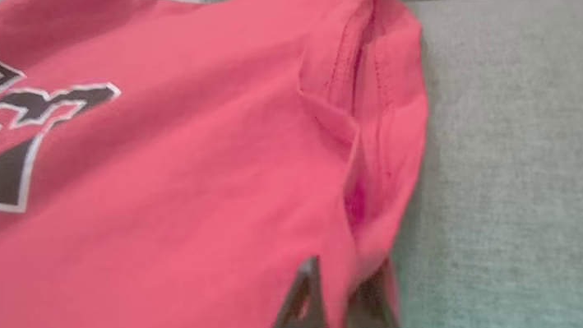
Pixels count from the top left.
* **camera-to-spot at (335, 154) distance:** 0.134 meters.
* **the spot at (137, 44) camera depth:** 0.240 meters.
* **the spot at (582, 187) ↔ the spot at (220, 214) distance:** 0.108 meters.
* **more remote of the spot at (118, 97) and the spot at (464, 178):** The spot at (118, 97).
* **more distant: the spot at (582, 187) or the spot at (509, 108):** The spot at (509, 108).
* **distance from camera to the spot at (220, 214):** 0.129 meters.
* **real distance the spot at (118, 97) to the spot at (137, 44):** 0.073 meters.
